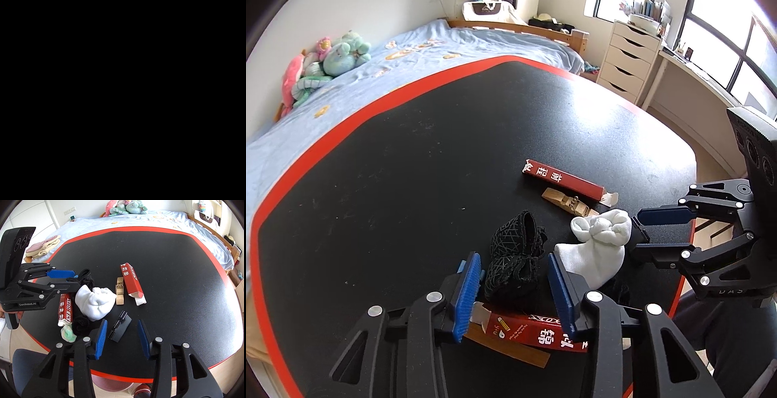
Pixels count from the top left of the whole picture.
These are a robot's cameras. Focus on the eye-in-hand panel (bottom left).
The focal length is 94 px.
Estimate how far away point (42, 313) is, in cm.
16.8
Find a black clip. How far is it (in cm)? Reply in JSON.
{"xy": [119, 327], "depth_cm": 11.5}
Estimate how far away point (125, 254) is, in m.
0.218
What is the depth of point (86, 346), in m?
0.068
